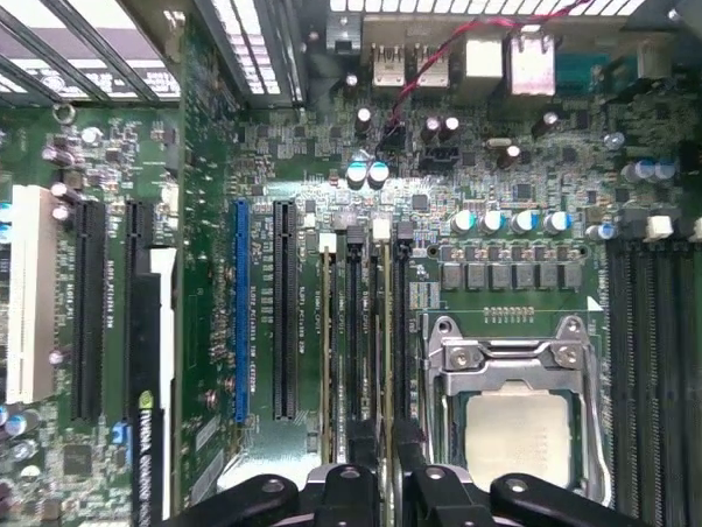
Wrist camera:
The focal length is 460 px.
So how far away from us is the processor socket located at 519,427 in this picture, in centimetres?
approximately 19 centimetres

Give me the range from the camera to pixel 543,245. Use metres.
approximately 0.20 metres

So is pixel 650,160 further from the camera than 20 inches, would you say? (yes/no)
no

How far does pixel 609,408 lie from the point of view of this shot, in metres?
approximately 0.20 metres

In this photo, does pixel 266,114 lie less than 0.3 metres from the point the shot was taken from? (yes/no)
yes

